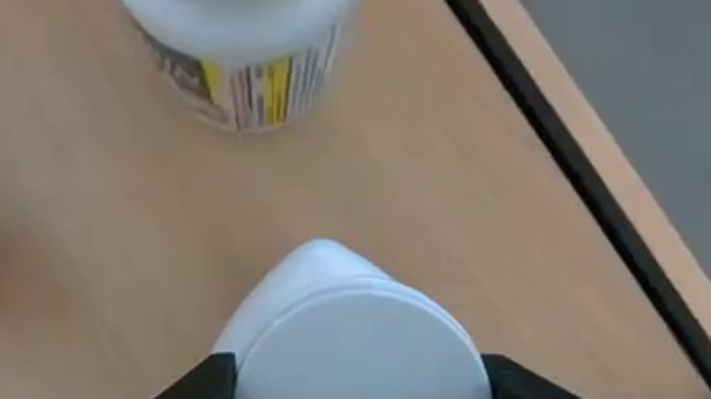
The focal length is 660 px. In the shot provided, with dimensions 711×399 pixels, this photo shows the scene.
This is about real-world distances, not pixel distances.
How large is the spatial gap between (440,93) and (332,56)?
0.051 meters

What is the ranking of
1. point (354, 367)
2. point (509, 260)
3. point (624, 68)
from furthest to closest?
point (624, 68) → point (509, 260) → point (354, 367)

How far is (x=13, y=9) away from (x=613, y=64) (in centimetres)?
115.7

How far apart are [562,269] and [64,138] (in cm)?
14.5

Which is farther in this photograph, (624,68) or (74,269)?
(624,68)

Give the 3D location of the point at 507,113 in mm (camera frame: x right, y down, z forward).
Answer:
(43, -24, 197)

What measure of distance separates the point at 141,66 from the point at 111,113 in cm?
1.6

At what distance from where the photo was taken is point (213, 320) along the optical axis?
17.8 centimetres

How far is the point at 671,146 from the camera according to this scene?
3.914 ft

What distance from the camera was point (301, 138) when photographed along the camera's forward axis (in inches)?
7.41

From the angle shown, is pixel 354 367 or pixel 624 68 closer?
pixel 354 367

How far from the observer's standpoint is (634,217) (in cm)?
21.1

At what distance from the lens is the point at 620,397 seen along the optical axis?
19.0cm

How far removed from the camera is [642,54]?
1205 millimetres

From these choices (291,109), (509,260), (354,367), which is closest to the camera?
(354,367)

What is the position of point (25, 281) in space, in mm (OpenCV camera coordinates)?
(-90, 22, 174)

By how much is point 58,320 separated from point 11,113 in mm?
58

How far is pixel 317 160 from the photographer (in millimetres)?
188

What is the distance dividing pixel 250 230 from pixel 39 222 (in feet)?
0.190

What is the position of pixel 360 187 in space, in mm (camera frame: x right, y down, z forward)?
(1, -3, 188)

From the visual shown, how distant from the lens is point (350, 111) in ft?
0.625

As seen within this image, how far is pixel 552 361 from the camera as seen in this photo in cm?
18.9
